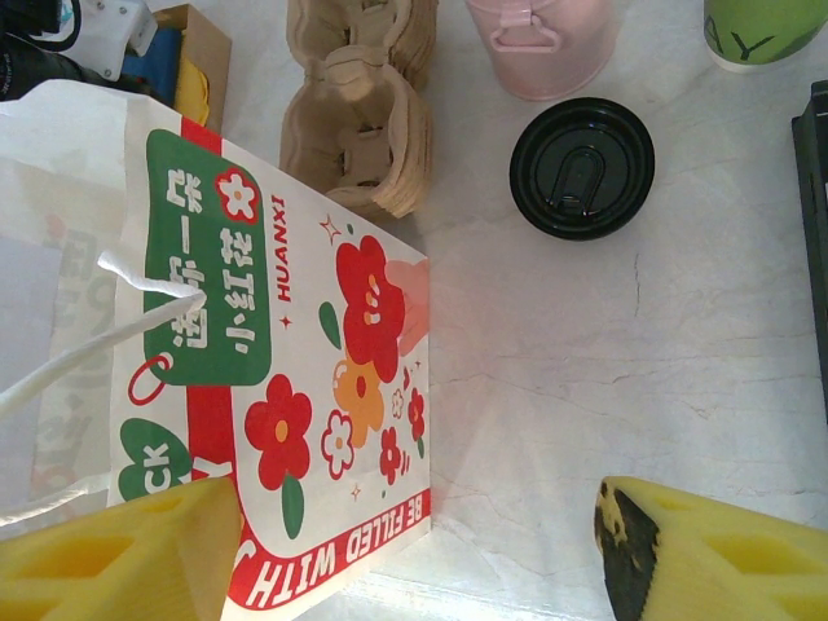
> Does the black lid fit in 2 inches of space side to side? Answer yes or no.
No
> What's the range from the camera to the black lid?
13.5 inches
